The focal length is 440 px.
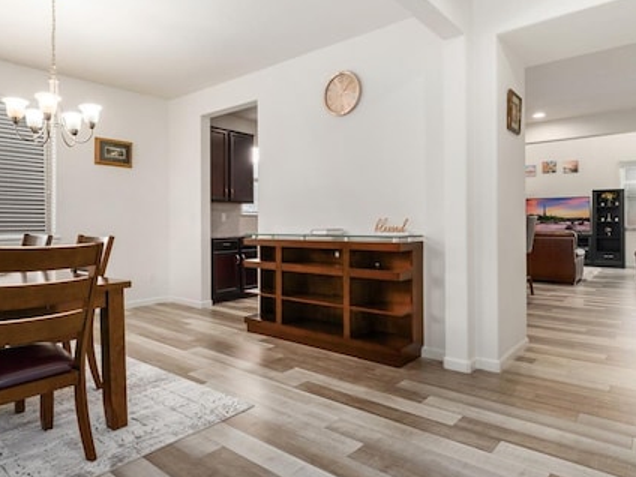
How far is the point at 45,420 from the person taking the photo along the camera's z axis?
2172 mm

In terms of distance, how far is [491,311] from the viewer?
325 centimetres

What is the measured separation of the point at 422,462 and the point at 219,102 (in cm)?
448

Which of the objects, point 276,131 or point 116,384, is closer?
point 116,384

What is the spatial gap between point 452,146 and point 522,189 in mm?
926

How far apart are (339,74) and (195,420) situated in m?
3.16

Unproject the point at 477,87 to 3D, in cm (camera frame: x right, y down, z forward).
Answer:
(113, -108, 324)

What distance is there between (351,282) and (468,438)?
1697 mm

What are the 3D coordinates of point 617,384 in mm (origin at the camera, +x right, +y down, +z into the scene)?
(1879, 923, 2969)

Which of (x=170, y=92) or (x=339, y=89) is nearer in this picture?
(x=339, y=89)

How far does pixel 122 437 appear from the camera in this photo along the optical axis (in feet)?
7.01

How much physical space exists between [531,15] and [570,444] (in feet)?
8.49

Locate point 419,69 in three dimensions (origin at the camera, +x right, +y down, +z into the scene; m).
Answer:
(0.80, -1.36, 3.60)

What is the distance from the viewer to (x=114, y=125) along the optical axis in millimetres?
5234

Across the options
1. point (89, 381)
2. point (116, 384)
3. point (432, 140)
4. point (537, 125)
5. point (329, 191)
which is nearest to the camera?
point (116, 384)

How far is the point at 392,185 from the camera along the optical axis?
379cm

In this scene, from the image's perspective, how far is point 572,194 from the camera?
11.6 meters

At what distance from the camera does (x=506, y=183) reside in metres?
3.36

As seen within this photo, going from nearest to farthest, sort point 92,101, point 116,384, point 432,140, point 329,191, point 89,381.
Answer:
1. point 116,384
2. point 89,381
3. point 432,140
4. point 329,191
5. point 92,101

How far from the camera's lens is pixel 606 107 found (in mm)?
6790

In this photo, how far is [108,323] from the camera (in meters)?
2.16

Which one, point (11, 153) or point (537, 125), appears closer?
point (11, 153)

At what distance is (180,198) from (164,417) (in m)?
3.82
